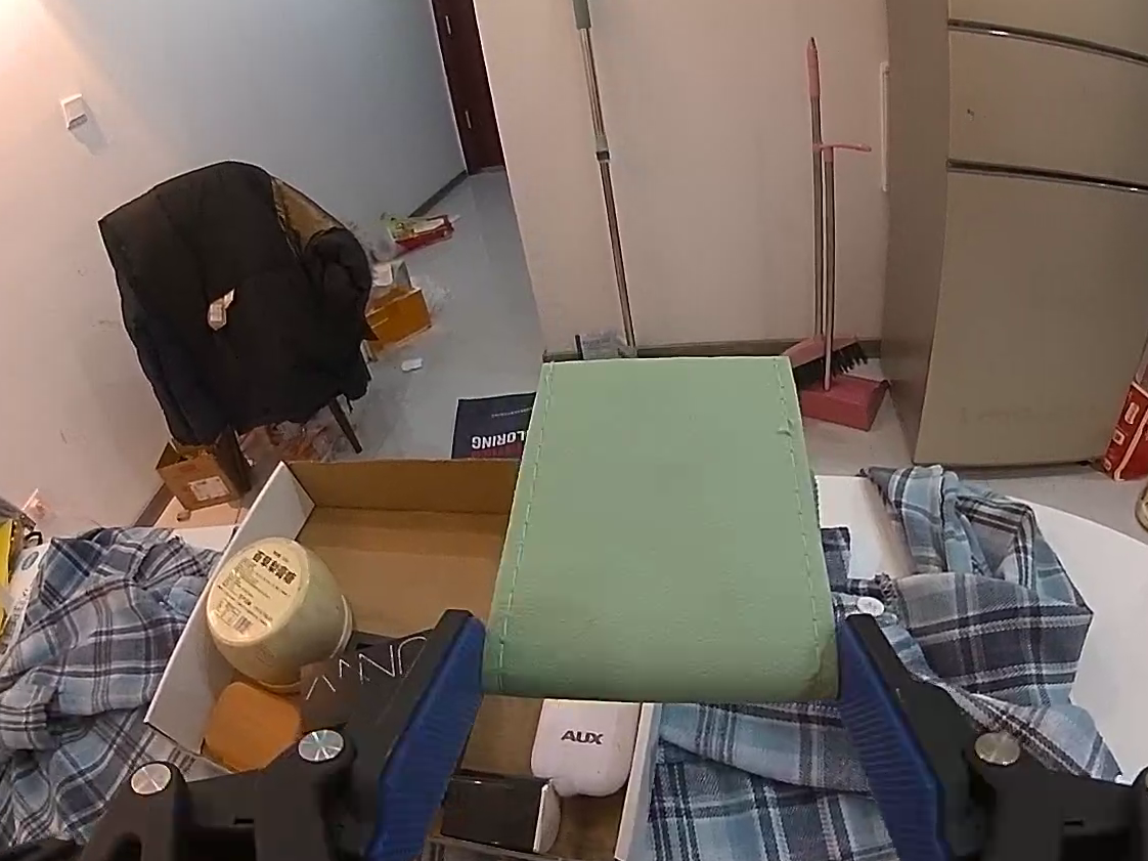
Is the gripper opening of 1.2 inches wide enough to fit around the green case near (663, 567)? Nope.
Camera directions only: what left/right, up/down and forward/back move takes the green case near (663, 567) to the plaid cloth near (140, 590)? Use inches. Left: 12.5 inches / down: 2.3 inches / forward: 6.2 inches.
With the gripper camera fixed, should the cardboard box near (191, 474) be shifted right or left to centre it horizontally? Right.
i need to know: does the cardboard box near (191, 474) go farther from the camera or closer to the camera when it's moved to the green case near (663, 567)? Closer.
